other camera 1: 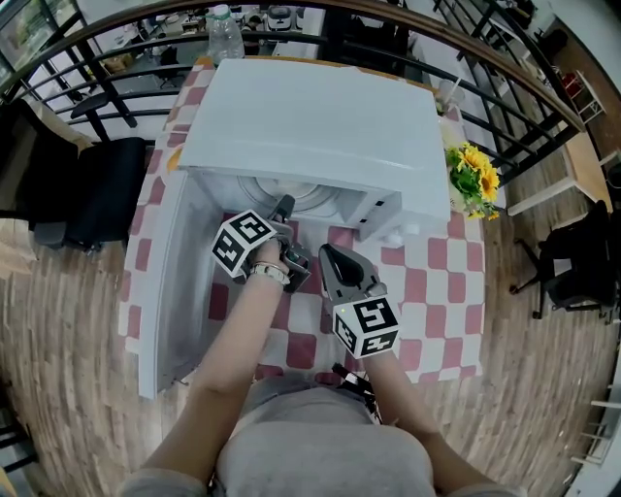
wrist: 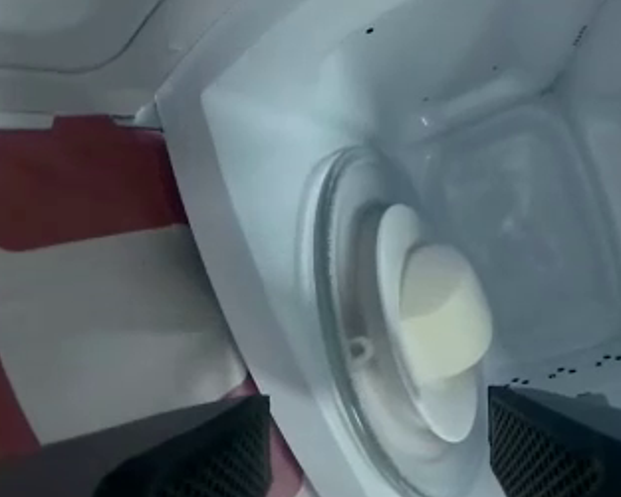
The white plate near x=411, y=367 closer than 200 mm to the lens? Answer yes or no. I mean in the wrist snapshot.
Yes.
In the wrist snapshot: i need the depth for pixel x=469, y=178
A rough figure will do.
Approximately 282 mm.
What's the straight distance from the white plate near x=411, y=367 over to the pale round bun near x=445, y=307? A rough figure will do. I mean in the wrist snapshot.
Approximately 34 mm.
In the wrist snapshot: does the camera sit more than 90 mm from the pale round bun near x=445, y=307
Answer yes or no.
Yes.
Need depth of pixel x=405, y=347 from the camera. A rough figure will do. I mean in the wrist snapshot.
Approximately 135 mm.
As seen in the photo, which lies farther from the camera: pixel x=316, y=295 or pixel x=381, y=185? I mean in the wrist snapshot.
Pixel x=381, y=185.
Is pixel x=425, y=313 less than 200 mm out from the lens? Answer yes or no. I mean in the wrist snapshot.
Yes.
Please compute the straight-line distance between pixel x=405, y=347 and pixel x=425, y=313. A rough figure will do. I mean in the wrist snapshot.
Approximately 20 mm.
